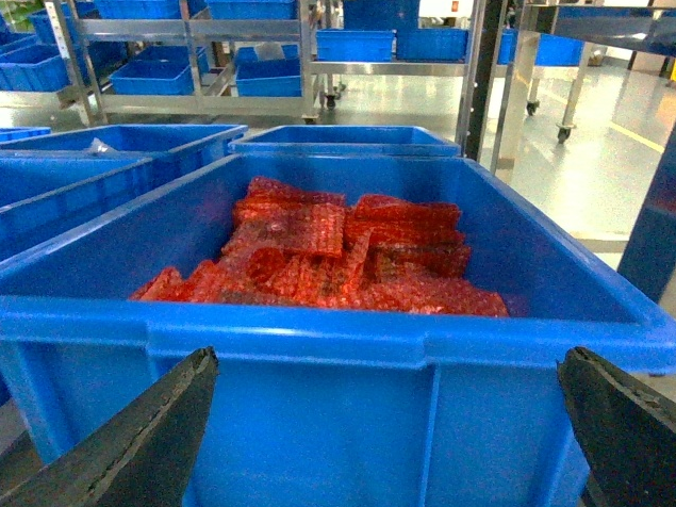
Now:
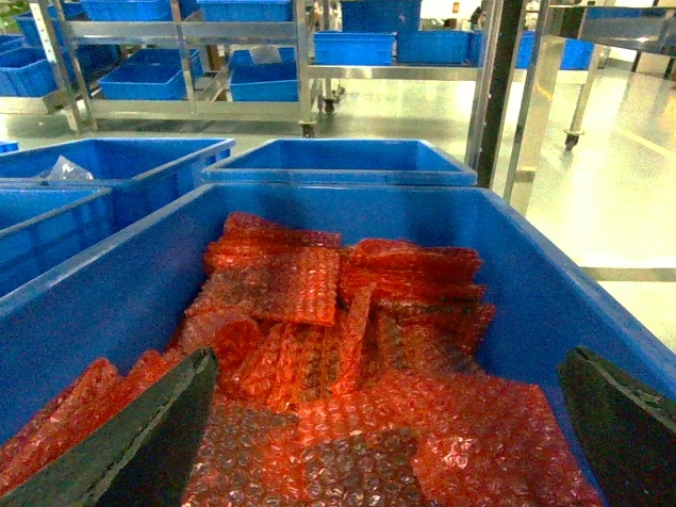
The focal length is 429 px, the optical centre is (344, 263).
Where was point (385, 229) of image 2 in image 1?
[383, 193]
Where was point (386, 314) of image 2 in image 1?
[383, 254]
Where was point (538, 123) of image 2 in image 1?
[518, 107]
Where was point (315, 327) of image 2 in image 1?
[326, 259]
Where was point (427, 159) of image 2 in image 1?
[420, 139]
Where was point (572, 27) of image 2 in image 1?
[547, 24]
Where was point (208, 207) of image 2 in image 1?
[234, 172]
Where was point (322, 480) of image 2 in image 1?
hidden
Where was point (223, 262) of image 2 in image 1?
[248, 215]
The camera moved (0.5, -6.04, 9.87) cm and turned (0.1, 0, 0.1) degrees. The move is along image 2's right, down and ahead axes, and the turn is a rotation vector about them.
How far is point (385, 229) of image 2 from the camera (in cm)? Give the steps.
Match in image 1: (383, 193)
Lens distortion: small
Corrected for the turn = (383, 193) rotated by (-0.1, 0, -0.1) degrees = (383, 194)
Disparity in y = 194 - 229 = -35 px
Pixels from centre = 194 - 263 = -69 px
Depth = (focal length * move down - pixels from centre * move ahead) / disparity = (429 * (-6.04) - (-69) * 9.87) / (-35) = (-2591.16 - (-681.03)) / (-35) = -1910.13 / (-35) = 54.6 cm
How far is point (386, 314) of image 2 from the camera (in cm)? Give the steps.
Match in image 1: (383, 254)
Lens distortion: small
Corrected for the turn = (383, 254) rotated by (-0.1, 0, -0.1) degrees = (383, 255)
Disparity in y = 255 - 314 = -59 px
Pixels from centre = 255 - 263 = -8 px
Depth = (focal length * move down - pixels from centre * move ahead) / disparity = (429 * (-6.04) - (-8) * 9.87) / (-59) = (-2591.16 - (-78.96)) / (-59) = -2512.2 / (-59) = 42.6 cm
